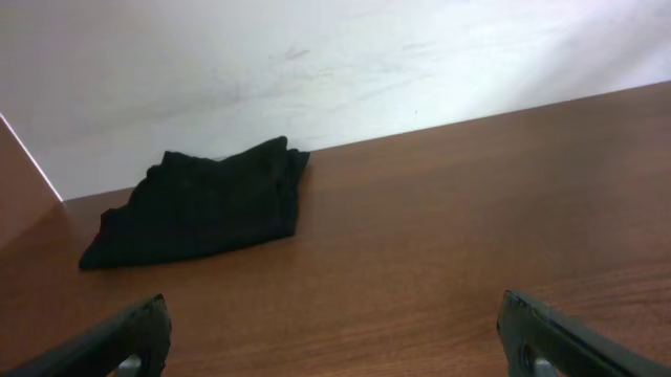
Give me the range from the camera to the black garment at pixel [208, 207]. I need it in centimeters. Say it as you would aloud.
Forty-eight centimetres.
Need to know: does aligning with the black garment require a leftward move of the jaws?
Yes.
